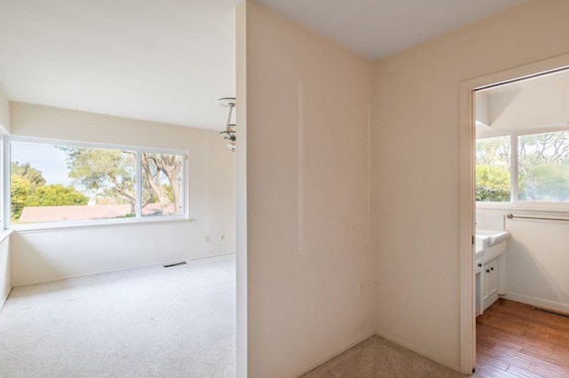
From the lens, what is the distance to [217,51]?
2475mm

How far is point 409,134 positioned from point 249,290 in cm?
180

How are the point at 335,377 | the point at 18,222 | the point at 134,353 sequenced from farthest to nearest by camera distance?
the point at 18,222 > the point at 134,353 > the point at 335,377

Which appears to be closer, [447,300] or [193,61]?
[447,300]

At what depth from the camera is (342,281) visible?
91.5 inches

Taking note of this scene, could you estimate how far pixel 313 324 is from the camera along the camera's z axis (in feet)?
6.94

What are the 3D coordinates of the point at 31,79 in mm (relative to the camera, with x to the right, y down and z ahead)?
(-2744, -1182, 3183)

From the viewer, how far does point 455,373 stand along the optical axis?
6.50 ft

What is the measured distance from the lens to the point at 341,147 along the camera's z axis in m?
2.35

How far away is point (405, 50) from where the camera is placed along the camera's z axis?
241cm

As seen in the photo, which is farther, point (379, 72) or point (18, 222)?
point (18, 222)

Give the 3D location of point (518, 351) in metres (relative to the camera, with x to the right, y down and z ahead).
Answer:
(1.95, 1.35, 2.22)

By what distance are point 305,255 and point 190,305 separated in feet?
6.41

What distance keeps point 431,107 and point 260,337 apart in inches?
84.7

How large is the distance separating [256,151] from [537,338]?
9.79 feet

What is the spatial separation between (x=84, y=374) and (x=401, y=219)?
2.72 metres

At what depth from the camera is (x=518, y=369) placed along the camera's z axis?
1997mm

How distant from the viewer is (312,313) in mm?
2115

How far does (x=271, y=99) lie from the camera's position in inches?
75.8

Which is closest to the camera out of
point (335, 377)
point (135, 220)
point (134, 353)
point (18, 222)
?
point (335, 377)

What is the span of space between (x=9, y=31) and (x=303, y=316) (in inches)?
121

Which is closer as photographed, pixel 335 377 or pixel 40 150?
pixel 335 377

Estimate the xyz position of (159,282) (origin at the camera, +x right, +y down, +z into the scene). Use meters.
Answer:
(-1.81, 1.36, 4.12)
